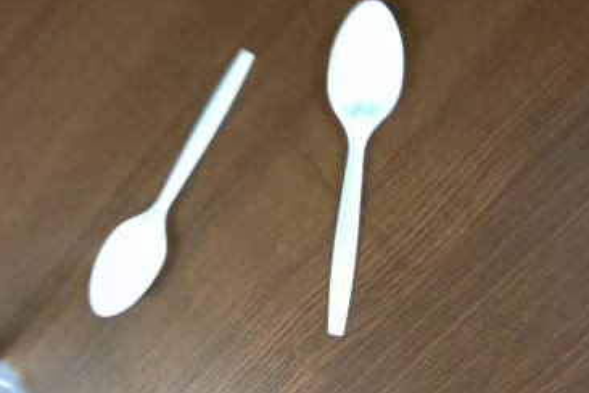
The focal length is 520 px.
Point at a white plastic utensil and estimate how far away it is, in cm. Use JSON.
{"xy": [132, 255], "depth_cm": 30.0}
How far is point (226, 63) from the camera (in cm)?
29.6
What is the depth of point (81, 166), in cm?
32.1
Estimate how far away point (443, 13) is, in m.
0.263
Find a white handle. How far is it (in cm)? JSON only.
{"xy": [203, 131], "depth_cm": 29.8}
